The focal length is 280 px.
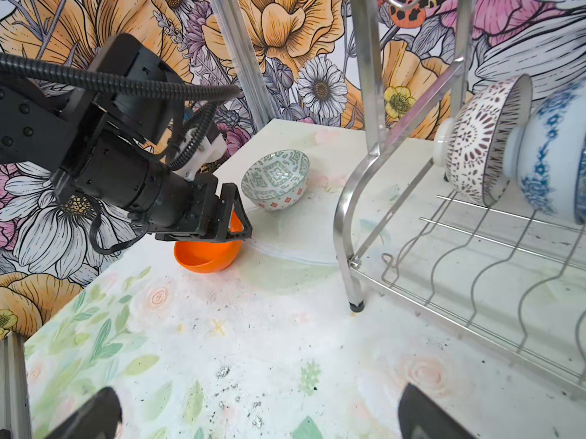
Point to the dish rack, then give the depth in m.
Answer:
(347,218), 0.259 m

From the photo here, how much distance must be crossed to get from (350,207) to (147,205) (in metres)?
0.19

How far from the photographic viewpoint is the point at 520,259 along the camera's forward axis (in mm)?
330

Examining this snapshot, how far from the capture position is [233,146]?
0.75 meters

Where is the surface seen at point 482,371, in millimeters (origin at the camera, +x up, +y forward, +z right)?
(-129, 269, 167)

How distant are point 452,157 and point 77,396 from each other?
21.55 inches

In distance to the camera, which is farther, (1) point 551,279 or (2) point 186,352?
(2) point 186,352

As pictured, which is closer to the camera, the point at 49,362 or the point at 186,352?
the point at 186,352

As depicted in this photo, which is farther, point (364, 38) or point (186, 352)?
point (186, 352)

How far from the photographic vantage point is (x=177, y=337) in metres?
0.37

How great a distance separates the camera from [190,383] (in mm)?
326

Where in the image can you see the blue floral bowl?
(569, 148)

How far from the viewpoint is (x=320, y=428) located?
26.4 cm

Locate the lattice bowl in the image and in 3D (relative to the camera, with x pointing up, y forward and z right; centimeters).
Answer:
(483, 143), at (6.0, 27.4, 16.1)

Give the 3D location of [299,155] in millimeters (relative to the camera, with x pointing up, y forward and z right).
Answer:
(99, 491, 6)

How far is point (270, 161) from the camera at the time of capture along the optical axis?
20.31 inches

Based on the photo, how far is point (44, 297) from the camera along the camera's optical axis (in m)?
0.51

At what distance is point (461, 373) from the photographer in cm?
27.1

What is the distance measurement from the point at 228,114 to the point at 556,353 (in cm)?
68.6

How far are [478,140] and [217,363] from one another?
0.35m
